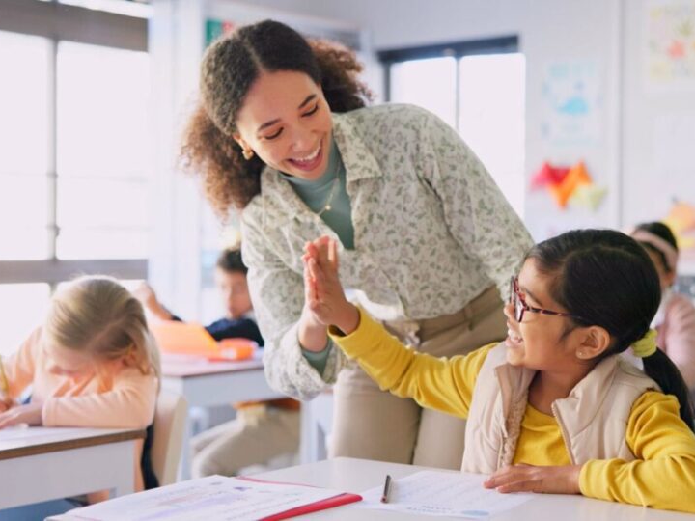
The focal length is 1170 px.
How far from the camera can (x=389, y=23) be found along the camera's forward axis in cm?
600

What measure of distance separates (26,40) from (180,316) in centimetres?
133

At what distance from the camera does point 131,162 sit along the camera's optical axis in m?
5.39

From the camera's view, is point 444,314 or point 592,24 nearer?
point 444,314

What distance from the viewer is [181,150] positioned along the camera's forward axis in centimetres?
223

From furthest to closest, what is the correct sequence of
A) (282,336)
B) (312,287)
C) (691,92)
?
(691,92) → (282,336) → (312,287)

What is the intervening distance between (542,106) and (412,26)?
881 millimetres

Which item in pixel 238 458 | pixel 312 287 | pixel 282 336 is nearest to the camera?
pixel 312 287

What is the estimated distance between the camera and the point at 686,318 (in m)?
3.42

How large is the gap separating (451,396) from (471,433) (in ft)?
0.38

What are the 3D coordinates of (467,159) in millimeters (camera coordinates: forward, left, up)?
(1980, -204, 171)

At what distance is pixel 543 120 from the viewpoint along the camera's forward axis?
5443 mm

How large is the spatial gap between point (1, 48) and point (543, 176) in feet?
8.07

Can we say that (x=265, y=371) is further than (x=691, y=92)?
No

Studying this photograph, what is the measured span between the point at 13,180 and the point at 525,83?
237 cm

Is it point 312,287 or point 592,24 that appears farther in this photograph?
point 592,24

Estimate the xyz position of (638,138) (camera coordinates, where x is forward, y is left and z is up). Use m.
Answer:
(5.14, -1.28, 0.54)

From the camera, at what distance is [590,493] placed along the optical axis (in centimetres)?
153

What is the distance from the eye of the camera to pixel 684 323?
3.41 meters

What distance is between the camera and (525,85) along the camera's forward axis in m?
5.49

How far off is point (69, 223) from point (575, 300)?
3754 millimetres

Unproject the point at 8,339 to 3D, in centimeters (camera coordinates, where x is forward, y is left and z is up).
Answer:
(497, 144, -33)

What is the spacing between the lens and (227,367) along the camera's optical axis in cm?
376
